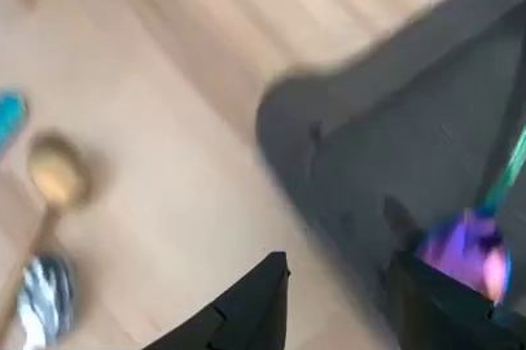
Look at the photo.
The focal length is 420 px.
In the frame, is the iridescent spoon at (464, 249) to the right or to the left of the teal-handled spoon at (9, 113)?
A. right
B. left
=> A.
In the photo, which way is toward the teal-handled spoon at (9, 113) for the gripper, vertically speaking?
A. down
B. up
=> B.
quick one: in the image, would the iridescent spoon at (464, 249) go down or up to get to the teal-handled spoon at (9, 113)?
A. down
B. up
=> B.
